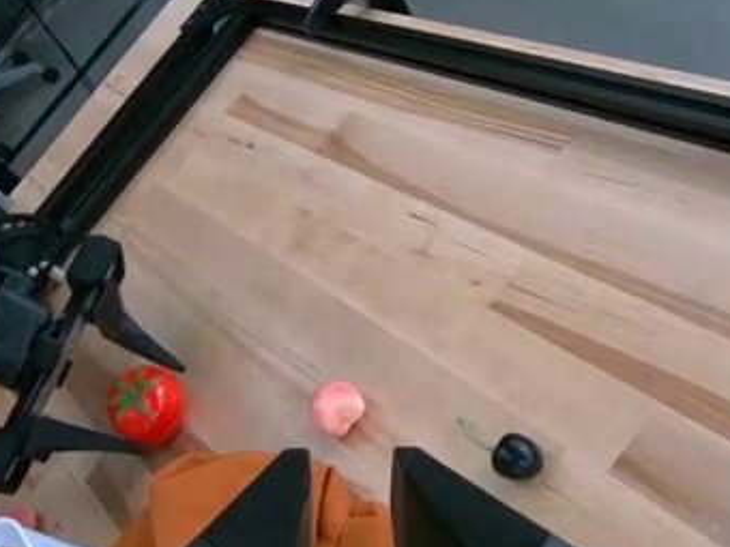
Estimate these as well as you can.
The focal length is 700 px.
Q: In the camera's view, should the gripper head left or right to get from the small pink fruit located at (338,402) to the tomato located at (147,402)?
A: left
Q: Does nudging the small pink fruit located at (338,402) on its right side, as the camera sees it, move it farther or closer, relative to the tomato located at (147,402)?
A: closer
